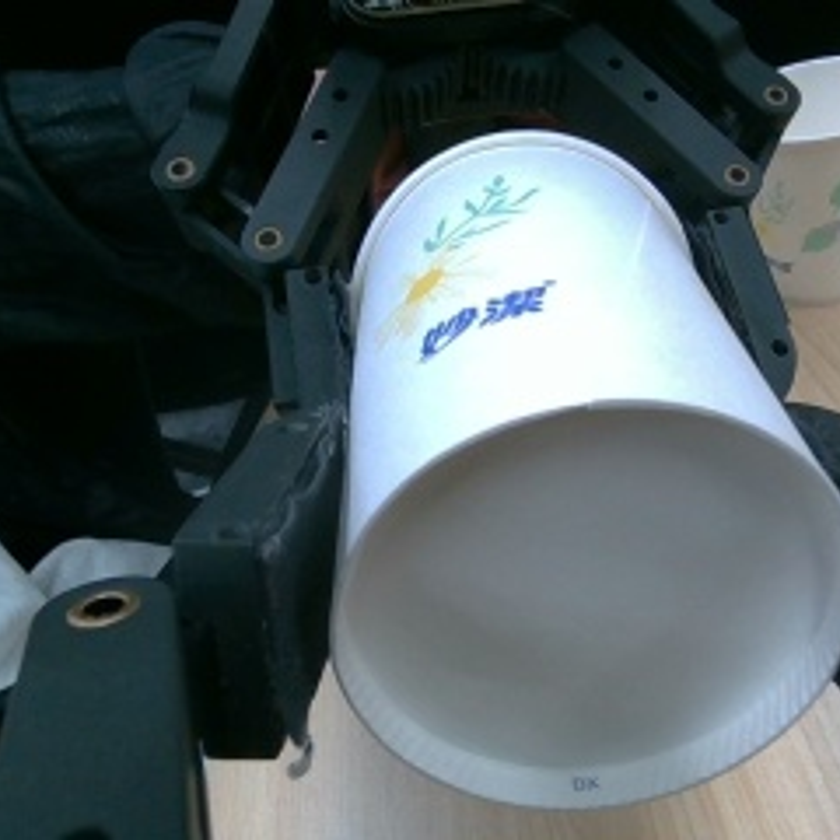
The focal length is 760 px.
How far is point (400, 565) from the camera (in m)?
0.07
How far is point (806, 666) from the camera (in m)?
0.08
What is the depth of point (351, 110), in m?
0.14
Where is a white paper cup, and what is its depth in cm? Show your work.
Position in the image: (600, 575)
Edges: (350, 457), (832, 488)
Apparent span = √((832 − 350)² + (488 − 457)²) = 483 px
Real span ≈ 4.7 cm
Distance = focal length × real span ÷ apparent span = 760 × 4.7 ÷ 483 = 7.4 cm
